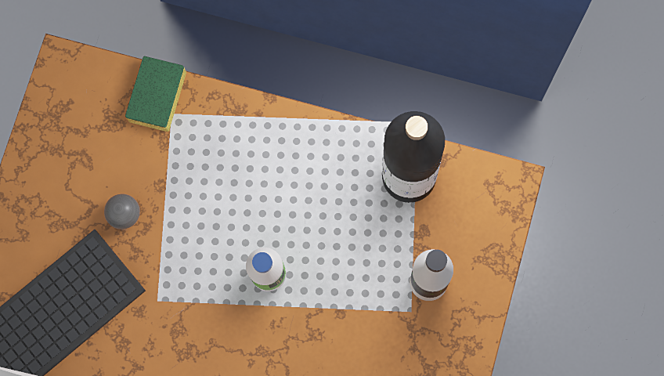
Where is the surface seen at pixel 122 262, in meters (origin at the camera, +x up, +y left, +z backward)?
(-0.120, 0.335, -1.974)

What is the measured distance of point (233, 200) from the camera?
2002 mm

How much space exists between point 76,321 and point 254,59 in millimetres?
966

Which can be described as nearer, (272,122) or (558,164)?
(272,122)

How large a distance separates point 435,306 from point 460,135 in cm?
80.7

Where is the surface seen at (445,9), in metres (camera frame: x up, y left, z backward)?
(0.338, -0.215, -2.333)

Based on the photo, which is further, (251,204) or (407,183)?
(251,204)

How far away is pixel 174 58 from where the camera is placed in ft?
9.029

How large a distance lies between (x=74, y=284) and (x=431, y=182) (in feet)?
1.933

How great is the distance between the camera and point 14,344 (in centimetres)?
194.7

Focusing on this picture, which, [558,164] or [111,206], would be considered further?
[558,164]

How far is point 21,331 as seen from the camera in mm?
1950

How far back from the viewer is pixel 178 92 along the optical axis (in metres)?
2.023

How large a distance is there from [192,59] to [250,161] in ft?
2.610

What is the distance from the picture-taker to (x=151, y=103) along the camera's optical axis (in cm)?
200.6

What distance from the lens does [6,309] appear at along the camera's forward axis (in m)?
1.958

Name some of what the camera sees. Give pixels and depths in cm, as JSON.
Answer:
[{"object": "ball", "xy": [121, 211], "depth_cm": 194.6}, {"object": "sponge", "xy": [156, 93], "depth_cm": 200.9}]

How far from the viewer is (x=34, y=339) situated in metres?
1.947
